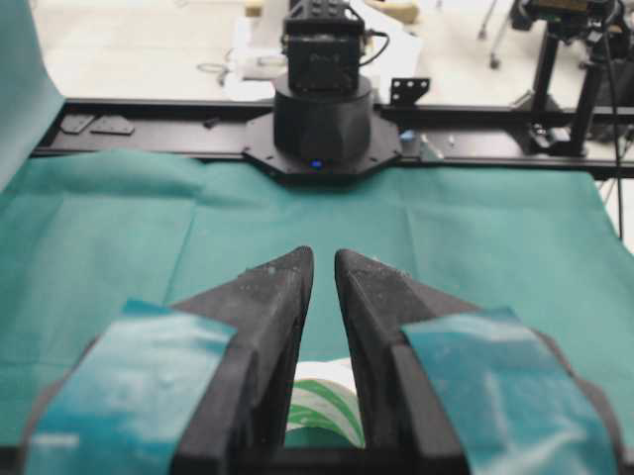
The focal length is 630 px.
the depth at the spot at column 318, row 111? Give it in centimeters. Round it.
Around 72 centimeters
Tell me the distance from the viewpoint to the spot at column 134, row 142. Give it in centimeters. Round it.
Around 84 centimeters
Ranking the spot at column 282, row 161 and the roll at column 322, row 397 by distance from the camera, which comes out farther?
The spot at column 282, row 161
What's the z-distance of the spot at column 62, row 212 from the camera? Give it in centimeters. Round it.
Around 69 centimeters
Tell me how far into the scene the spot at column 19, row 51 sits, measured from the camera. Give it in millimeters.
Around 787 millimeters
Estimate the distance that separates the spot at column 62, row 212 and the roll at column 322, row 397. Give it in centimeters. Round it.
Around 39 centimeters
